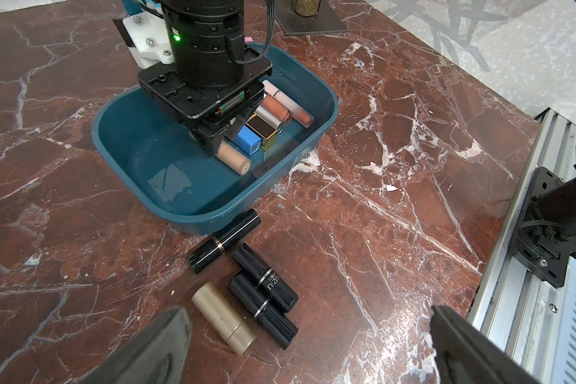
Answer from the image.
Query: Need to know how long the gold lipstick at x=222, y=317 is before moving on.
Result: I'd put the gold lipstick at x=222, y=317 at 6.4 centimeters.
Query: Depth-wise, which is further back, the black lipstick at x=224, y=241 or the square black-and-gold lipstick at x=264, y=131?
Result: The square black-and-gold lipstick.
